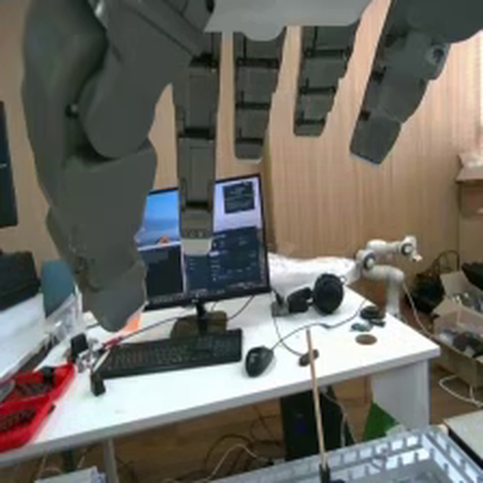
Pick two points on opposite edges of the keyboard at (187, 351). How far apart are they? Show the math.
Physical size ~ 42.4 cm
Endpoints: (101, 363), (240, 345)
Size in pixels = sqrt((240 - 101)**2 + (363 - 345)**2) = 140 px
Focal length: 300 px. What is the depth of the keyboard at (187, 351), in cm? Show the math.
Depth = focal length * physical size / size in pixels = 300 * 42.4 / 140 = 90.9 cm
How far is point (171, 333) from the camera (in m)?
1.040
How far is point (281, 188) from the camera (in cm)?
254.4
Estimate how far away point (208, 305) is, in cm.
124.1
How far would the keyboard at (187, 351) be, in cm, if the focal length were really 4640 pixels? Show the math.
Depth = focal length * physical size / size in pixels = 4640 * 42.4 / 140 = 1405.3 cm
